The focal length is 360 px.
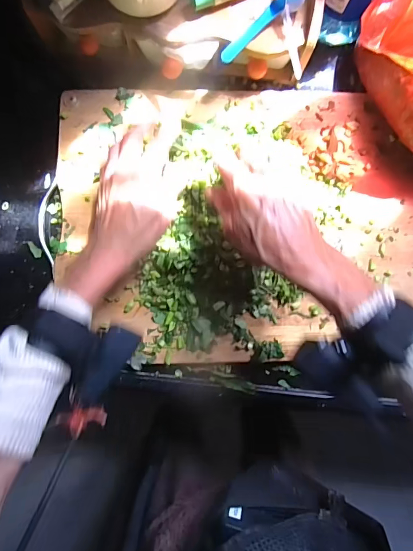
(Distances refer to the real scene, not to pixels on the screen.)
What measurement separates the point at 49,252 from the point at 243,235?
0.839 ft

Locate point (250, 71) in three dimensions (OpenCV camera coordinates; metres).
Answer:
(0.054, -0.252, 0.437)

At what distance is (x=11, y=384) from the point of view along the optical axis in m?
0.269

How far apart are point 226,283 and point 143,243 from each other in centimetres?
11.7

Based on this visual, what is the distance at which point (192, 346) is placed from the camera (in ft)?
1.385

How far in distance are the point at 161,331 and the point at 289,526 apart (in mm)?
216

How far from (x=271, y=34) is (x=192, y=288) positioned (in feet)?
0.976

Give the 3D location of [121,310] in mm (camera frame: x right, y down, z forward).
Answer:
(-97, 39, 422)

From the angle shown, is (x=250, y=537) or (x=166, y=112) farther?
(x=166, y=112)

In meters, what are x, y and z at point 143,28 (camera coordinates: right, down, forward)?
(-0.070, -0.274, 0.389)

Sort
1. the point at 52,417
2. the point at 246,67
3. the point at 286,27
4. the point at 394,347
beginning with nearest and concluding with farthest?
the point at 394,347 → the point at 52,417 → the point at 286,27 → the point at 246,67

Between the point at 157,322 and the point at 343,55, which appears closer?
the point at 157,322

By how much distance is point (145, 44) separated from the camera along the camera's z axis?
399 millimetres

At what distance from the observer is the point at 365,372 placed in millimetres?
275

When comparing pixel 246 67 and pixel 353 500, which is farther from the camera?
pixel 353 500

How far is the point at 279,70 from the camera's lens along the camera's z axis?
0.451m

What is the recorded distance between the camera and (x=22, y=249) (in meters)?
0.442

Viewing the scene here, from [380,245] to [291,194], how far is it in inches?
4.87

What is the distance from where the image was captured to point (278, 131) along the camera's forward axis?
0.427 metres

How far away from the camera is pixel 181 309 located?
1.363 ft

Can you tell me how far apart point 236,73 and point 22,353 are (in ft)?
1.297

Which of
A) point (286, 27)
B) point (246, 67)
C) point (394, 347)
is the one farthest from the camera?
point (246, 67)

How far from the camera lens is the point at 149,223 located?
1.072ft
